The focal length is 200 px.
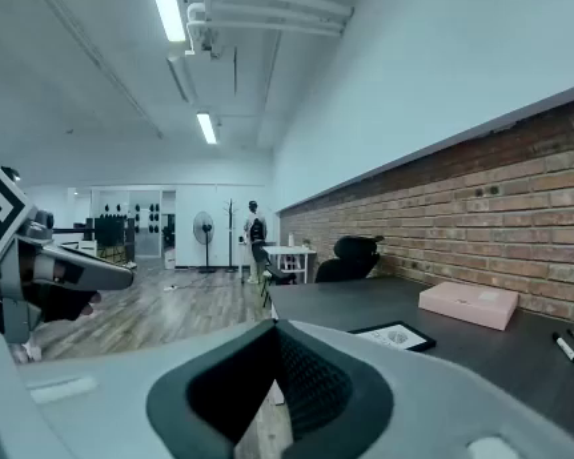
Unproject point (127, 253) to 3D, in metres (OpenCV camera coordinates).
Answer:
(-3.446, 0.548, 3.655)

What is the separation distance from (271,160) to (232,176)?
3.235 ft

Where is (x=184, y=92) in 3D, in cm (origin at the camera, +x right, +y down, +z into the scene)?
(-136.0, -183.9, 219.4)

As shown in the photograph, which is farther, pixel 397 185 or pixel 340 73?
pixel 340 73

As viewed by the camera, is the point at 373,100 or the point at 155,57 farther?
the point at 155,57

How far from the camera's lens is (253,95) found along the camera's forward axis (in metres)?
2.746

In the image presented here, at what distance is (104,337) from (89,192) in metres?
4.173

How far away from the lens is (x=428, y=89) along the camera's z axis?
27.30 inches

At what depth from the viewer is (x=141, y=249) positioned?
13.351ft

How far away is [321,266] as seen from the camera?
3.536 ft

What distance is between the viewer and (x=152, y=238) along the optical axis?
13.538 feet

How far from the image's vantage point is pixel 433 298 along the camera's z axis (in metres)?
0.610

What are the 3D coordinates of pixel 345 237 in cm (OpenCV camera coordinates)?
(31.6, 4.4, 107.3)

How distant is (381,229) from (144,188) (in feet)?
15.715

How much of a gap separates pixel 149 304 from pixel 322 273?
2548 millimetres

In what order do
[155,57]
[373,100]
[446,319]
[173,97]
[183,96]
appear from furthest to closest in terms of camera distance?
[173,97]
[183,96]
[155,57]
[373,100]
[446,319]

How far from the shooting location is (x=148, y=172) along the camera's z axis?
393.7 centimetres

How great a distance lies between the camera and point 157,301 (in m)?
2.470

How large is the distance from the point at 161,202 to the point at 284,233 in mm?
2882

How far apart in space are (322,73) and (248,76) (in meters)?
1.170

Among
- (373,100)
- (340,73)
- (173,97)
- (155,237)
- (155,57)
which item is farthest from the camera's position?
(155,237)

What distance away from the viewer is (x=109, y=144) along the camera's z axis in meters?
3.622

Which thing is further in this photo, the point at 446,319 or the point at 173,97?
the point at 173,97
